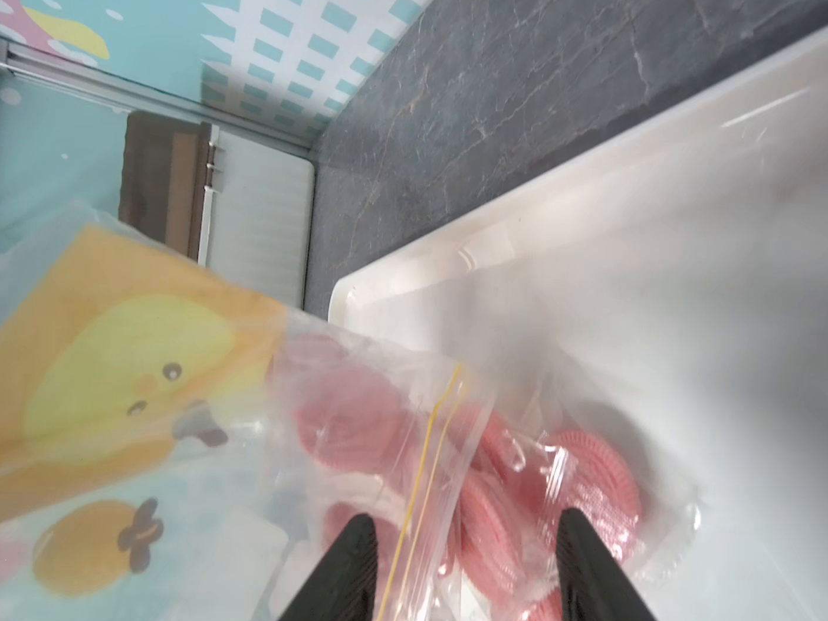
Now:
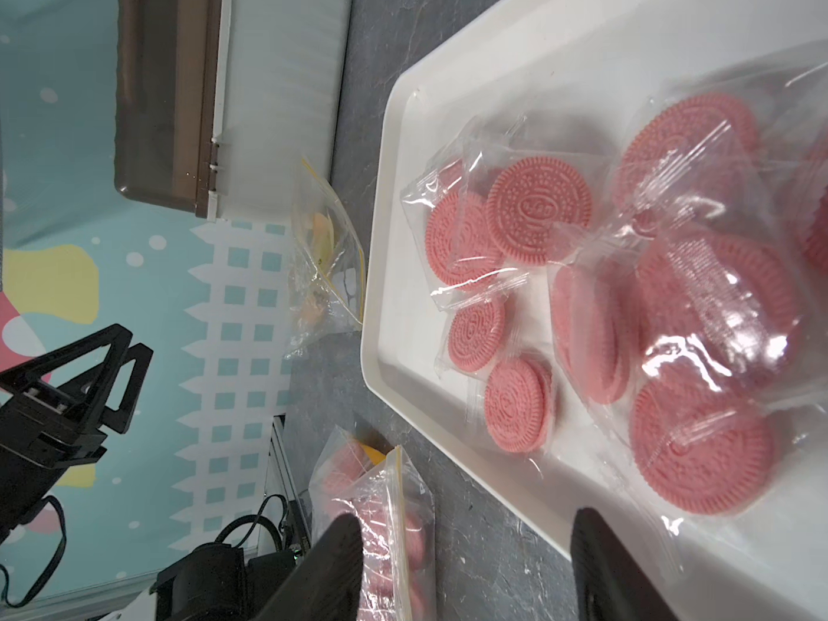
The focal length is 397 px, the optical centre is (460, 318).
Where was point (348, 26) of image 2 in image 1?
[311, 213]
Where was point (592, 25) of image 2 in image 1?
[452, 277]
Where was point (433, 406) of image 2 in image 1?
hidden
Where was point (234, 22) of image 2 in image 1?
[213, 228]
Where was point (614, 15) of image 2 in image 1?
[462, 274]
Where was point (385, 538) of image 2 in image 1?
out of view
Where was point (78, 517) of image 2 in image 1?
out of view
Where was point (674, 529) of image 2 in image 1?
out of view
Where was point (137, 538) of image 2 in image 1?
out of view
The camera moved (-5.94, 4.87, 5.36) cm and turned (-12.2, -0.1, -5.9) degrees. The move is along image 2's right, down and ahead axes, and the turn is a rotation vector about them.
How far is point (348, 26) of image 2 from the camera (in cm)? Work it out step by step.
Same point in image 1: (311, 213)
Lens distortion: small, but non-square pixels can throw off triangulation
Depth: about 49.5 cm
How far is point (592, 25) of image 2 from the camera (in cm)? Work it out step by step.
Same point in image 1: (452, 277)
Lens distortion: small, but non-square pixels can throw off triangulation
Depth: about 18.0 cm
